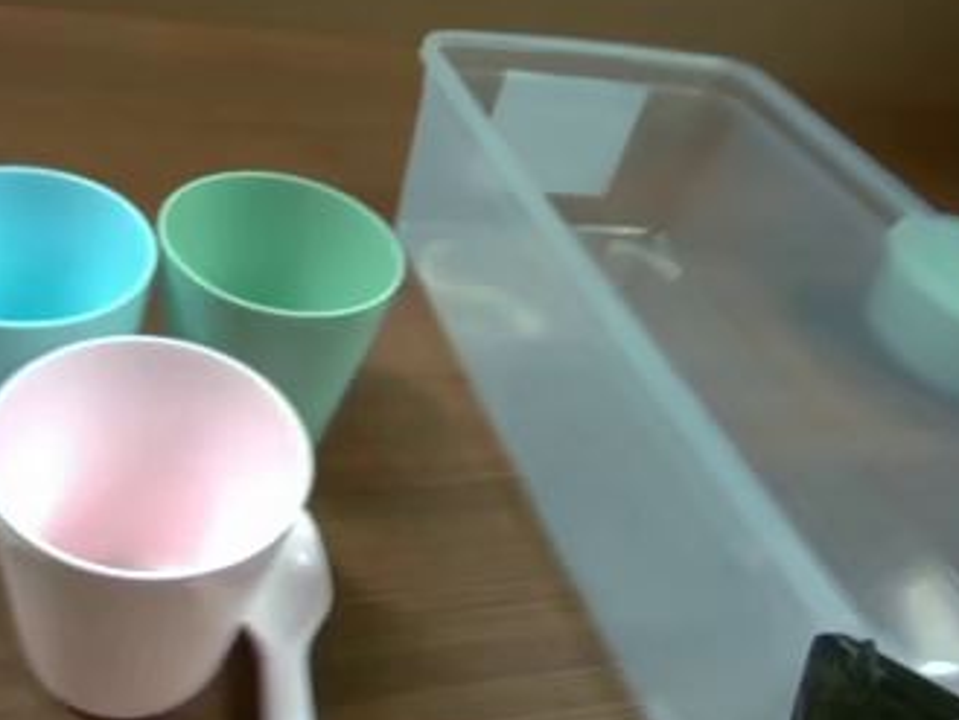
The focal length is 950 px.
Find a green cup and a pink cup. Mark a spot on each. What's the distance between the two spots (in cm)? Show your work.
Green cup: pixel (281, 255), depth ~ 33.2 cm
Pink cup: pixel (141, 441), depth ~ 25.0 cm
Offset across the image ~ 6.5 cm
Depth offset = 33.2 - 25.0 = 8.2 cm
Straight-line distance = sqrt(offset across the image**2 + depth offset**2) = sqrt(6.5**2 + 8.2**2) = 10.5 cm
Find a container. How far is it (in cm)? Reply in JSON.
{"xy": [645, 222], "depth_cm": 51.0}
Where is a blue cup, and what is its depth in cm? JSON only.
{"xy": [16, 246], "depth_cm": 30.0}
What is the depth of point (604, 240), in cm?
50.1
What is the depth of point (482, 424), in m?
0.374
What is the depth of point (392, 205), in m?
0.484
